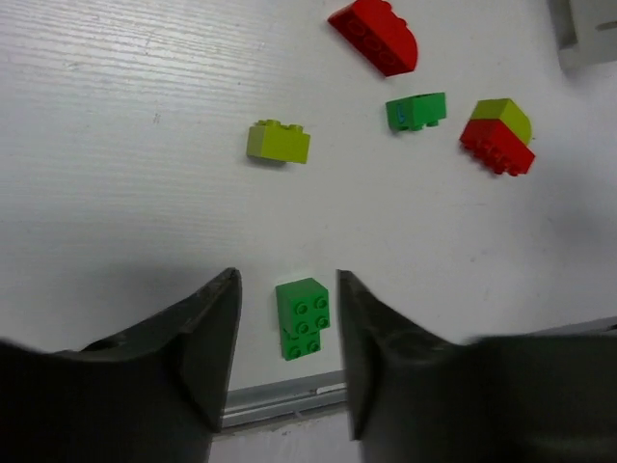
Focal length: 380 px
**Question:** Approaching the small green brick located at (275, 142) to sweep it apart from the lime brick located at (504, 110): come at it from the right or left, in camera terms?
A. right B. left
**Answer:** A

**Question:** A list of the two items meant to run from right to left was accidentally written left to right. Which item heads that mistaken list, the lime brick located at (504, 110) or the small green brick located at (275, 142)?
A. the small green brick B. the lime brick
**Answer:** A

